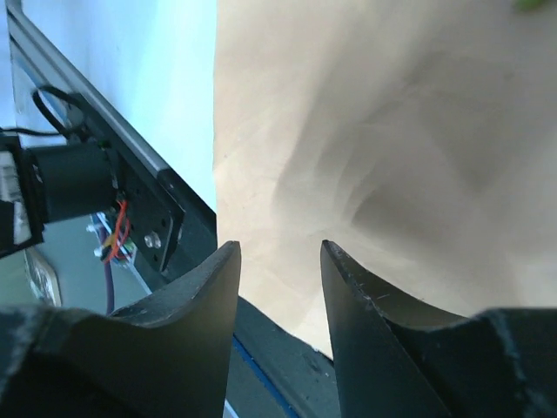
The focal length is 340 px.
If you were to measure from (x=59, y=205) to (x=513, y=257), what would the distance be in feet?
0.957

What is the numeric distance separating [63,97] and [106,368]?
0.364 meters

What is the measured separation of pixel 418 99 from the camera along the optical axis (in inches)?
5.08

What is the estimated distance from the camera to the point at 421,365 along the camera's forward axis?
51 mm

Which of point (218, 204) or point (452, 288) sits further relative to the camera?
point (218, 204)

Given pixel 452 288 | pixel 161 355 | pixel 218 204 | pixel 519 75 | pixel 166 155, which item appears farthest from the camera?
pixel 166 155

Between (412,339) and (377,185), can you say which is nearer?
(412,339)

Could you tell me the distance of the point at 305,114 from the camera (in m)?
0.165

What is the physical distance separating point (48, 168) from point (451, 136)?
0.887ft

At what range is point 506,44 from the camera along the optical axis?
0.354 feet

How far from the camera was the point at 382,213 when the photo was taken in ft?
0.487

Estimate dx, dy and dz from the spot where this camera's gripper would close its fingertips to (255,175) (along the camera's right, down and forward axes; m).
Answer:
(-0.014, -0.037, 0.047)

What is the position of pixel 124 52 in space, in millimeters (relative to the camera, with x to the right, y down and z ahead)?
(-125, -126, 268)

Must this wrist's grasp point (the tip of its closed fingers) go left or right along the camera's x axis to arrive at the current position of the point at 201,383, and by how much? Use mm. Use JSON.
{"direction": "left", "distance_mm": 19}

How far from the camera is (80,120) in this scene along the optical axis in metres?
0.324

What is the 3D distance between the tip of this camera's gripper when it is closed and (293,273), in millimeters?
49

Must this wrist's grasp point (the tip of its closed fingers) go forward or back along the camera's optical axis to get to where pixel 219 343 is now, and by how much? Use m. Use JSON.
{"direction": "back", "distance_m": 0.044}

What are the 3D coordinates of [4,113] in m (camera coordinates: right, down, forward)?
(-0.417, -0.147, 0.505)

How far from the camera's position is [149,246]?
0.288 m

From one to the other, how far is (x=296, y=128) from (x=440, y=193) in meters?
0.075

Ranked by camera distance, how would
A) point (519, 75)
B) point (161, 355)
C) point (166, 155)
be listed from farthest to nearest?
point (166, 155), point (519, 75), point (161, 355)

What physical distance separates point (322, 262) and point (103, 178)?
0.218 meters

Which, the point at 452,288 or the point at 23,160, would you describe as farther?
the point at 23,160

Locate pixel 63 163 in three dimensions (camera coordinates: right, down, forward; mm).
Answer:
(-170, -37, 262)

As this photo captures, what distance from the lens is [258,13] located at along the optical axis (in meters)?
0.171

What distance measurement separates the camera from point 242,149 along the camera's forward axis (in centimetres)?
20.0
